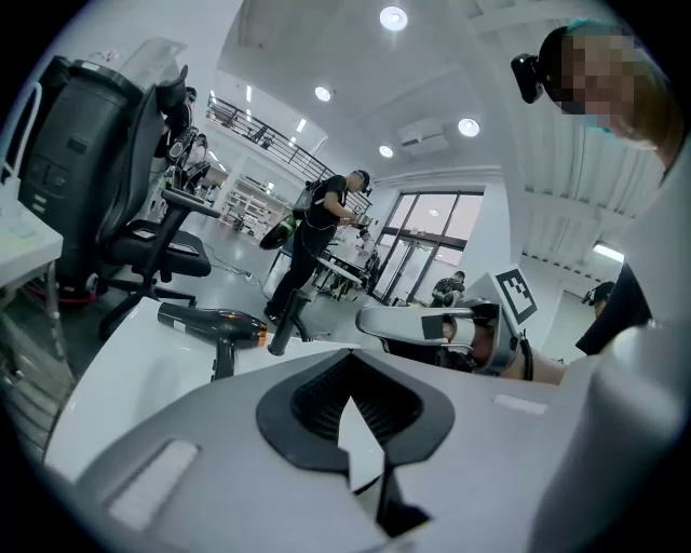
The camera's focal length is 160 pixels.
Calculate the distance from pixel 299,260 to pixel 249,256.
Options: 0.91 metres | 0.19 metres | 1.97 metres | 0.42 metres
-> 1.97 metres
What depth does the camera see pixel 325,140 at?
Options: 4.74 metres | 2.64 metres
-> 4.74 metres
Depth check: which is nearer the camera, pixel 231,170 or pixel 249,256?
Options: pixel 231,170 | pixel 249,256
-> pixel 249,256
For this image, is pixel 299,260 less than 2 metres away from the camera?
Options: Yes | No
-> Yes
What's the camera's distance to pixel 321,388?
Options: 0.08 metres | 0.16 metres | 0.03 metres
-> 0.08 metres
